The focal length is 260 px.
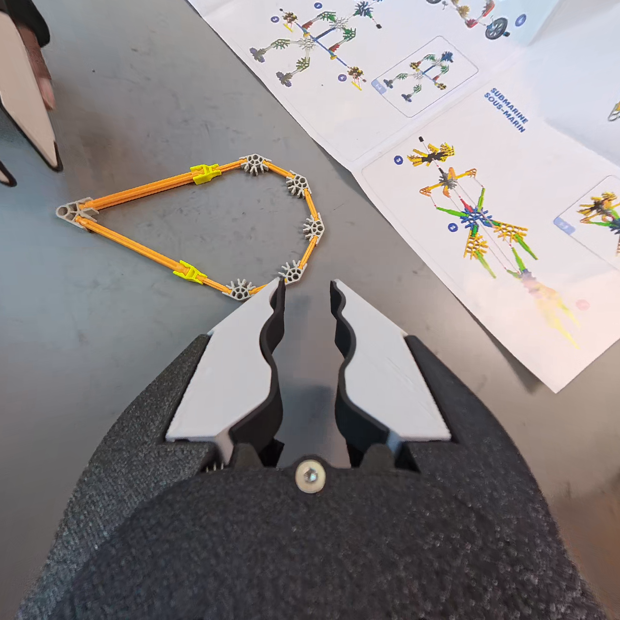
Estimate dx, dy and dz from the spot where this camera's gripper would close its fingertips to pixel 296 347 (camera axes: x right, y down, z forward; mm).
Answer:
(-9, 38, 13)

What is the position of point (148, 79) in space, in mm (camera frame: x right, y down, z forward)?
(-125, -179, 202)

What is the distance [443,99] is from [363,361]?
0.748 feet

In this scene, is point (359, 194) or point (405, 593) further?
point (359, 194)

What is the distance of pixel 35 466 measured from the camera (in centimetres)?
15.2

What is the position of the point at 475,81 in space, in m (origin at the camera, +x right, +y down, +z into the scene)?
(0.128, -0.177, 0.202)

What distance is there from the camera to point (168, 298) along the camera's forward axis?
171 millimetres

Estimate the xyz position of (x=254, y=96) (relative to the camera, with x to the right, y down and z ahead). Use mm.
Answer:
(-43, -164, 200)

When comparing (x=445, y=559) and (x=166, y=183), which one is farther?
(x=166, y=183)

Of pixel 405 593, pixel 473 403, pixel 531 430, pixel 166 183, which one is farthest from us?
pixel 166 183

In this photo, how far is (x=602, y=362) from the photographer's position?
16.1cm

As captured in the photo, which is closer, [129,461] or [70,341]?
[129,461]

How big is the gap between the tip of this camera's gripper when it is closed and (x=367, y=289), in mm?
43

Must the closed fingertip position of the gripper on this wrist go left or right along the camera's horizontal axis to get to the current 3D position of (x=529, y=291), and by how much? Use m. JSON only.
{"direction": "right", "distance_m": 0.142}

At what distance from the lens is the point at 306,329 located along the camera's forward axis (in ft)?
0.549

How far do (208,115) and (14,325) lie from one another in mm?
196

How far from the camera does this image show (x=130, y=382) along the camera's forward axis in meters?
0.161

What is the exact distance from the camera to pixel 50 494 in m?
0.149

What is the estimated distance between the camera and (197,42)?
20.9cm

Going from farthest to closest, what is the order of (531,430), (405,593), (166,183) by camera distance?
1. (166,183)
2. (531,430)
3. (405,593)

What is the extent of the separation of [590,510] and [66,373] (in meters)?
0.319

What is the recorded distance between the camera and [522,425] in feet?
0.511

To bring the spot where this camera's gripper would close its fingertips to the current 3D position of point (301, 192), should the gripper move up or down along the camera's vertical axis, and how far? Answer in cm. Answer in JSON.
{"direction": "up", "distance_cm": 6.8}

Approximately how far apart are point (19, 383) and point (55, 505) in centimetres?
7.5

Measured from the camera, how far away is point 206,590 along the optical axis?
3.9 centimetres

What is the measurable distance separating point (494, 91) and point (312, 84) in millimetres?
140

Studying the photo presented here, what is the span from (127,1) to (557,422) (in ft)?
1.456
